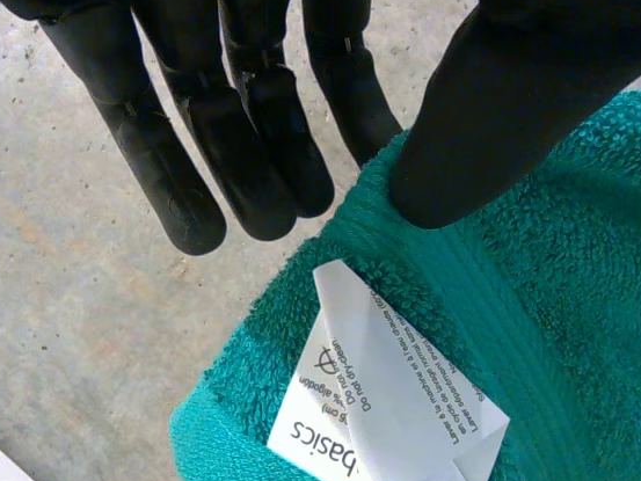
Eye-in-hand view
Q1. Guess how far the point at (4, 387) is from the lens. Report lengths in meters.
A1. approximately 0.588m

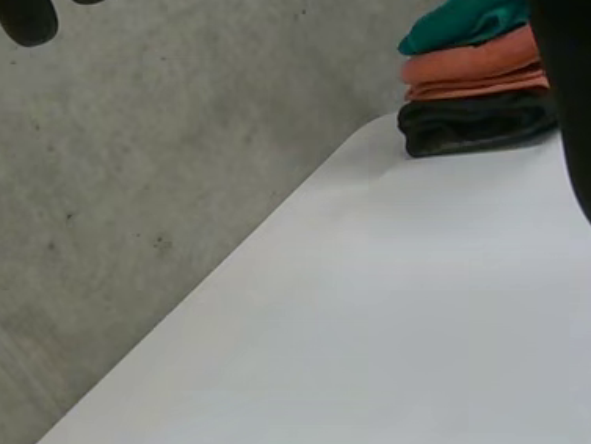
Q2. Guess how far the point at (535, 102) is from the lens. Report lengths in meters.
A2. approximately 0.606m

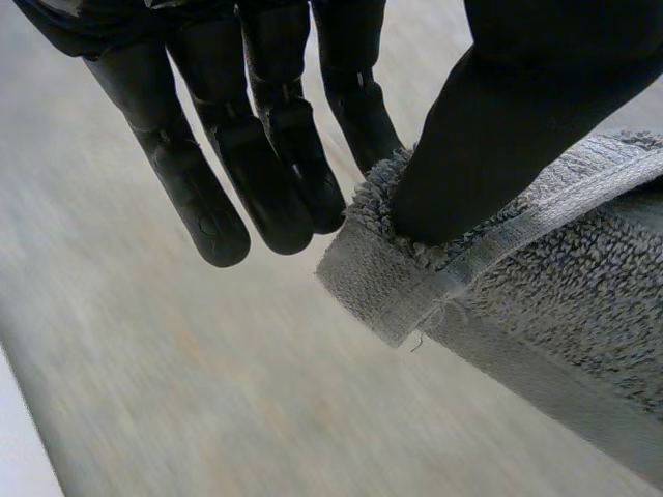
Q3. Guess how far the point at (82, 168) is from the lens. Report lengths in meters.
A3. approximately 0.685m

